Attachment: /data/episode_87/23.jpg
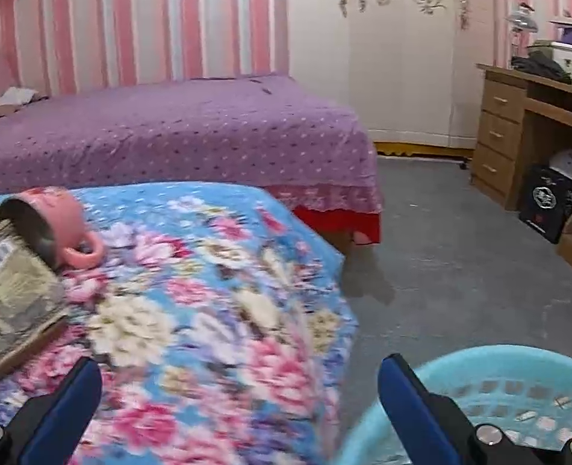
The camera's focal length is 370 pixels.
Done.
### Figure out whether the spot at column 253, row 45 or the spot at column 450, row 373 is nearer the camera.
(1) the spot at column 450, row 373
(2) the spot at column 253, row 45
(1)

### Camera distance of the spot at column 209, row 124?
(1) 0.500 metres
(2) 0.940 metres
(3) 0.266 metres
(2)

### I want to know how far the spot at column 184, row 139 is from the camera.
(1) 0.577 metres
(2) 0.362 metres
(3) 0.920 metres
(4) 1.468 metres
(3)

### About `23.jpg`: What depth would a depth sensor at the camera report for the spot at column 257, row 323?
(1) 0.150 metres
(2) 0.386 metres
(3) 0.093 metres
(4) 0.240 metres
(4)

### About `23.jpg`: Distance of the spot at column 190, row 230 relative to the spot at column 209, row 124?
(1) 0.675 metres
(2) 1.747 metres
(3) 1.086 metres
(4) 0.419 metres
(1)

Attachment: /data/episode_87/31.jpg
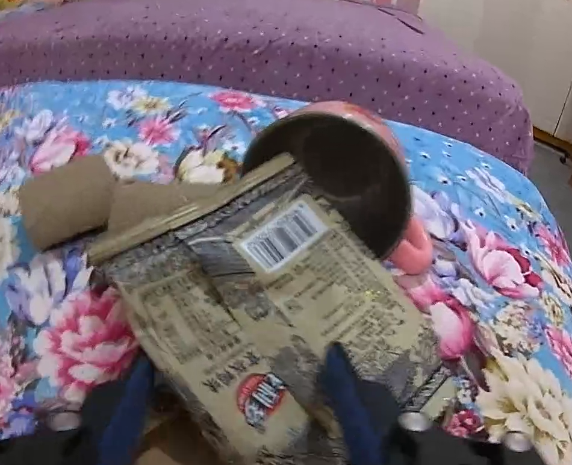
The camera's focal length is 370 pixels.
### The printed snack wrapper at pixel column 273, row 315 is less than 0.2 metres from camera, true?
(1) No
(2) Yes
(2)

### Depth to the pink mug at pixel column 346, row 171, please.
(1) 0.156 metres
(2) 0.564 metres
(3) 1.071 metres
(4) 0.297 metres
(1)

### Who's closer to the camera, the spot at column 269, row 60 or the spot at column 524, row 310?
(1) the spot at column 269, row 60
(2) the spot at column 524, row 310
(2)

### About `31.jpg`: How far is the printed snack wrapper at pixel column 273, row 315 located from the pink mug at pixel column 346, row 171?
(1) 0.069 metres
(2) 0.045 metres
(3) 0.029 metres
(1)

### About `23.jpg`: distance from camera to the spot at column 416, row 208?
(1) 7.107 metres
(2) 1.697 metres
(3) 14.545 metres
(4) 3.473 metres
(2)

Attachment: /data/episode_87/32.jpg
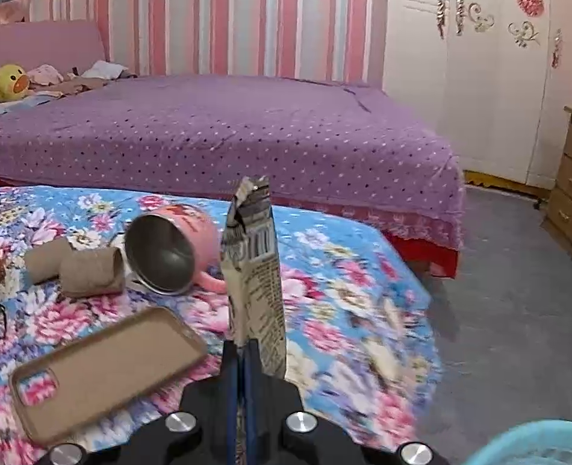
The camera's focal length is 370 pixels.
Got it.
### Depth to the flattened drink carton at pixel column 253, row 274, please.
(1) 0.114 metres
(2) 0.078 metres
(1)

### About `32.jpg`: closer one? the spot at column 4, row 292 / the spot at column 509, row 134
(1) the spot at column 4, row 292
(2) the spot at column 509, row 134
(1)

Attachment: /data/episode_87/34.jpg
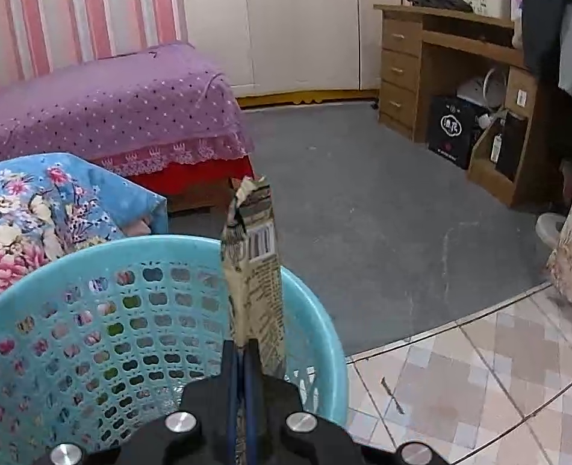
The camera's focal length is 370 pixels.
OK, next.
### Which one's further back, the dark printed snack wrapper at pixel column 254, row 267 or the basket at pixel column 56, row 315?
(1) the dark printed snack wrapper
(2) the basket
(2)

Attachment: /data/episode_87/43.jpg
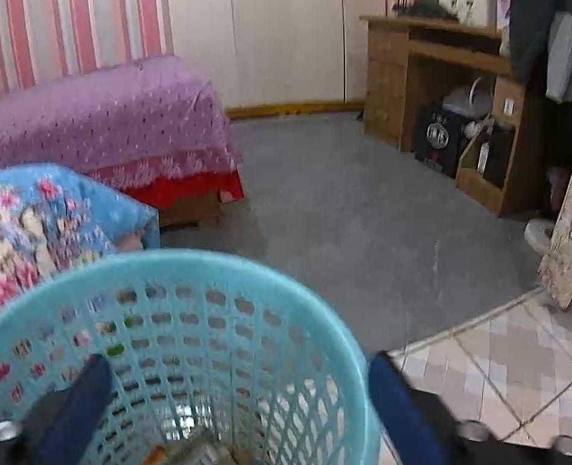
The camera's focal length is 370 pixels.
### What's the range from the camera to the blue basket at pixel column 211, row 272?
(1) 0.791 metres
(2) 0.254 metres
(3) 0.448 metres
(2)

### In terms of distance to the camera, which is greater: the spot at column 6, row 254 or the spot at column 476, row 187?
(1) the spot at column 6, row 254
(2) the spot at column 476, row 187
(2)

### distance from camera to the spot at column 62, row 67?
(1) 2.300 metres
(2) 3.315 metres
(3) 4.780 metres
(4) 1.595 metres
(1)

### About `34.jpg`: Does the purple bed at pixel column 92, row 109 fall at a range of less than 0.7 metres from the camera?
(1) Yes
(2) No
(2)

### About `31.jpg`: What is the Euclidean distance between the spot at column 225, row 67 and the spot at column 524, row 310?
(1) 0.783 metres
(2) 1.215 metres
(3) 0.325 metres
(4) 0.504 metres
(1)

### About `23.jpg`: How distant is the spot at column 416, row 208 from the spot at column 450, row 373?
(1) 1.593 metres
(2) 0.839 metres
(1)

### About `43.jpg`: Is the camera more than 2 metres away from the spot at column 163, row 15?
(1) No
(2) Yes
(2)

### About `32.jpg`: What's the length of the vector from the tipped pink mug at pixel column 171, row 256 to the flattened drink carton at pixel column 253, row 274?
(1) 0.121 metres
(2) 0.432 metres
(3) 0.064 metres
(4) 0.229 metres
(4)

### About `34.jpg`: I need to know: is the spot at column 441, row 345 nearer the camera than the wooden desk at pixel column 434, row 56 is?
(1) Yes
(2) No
(1)

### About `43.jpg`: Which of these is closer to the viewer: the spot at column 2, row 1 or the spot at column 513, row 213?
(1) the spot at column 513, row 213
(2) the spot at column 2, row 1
(1)

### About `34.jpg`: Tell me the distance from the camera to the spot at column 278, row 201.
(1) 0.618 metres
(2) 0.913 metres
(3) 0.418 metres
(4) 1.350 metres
(4)

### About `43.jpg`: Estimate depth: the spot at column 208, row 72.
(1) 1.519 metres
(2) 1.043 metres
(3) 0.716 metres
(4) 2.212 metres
(4)

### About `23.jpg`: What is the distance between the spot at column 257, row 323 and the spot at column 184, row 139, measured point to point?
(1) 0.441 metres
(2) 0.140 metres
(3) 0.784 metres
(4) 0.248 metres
(3)

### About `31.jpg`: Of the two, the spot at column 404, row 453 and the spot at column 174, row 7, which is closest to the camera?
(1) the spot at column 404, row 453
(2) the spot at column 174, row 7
(1)

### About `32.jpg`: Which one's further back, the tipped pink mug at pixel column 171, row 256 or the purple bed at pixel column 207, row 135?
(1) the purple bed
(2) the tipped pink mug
(1)

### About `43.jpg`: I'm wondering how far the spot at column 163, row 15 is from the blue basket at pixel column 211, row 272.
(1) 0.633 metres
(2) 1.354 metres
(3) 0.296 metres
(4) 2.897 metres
(4)

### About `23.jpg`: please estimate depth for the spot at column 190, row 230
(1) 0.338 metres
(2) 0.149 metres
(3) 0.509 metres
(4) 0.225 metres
(1)

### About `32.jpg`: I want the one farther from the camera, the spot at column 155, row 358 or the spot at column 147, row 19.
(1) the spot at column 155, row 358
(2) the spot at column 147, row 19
(2)

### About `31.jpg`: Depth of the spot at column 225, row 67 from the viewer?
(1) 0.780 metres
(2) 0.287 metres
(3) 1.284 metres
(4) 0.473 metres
(1)

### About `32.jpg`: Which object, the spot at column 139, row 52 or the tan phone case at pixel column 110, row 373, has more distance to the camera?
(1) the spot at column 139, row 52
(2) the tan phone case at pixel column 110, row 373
(1)

